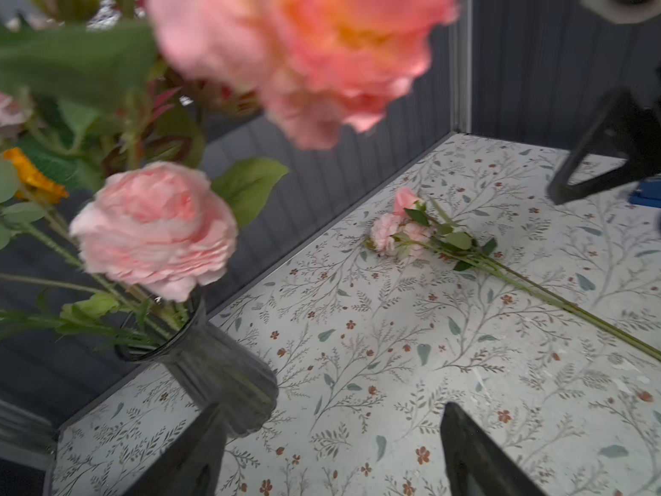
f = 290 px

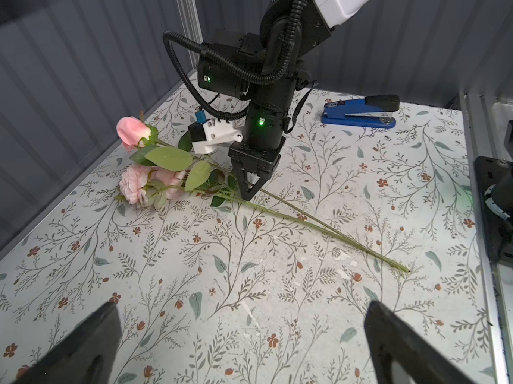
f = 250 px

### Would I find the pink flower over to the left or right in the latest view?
Left

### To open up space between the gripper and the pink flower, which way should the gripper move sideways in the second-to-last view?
Right

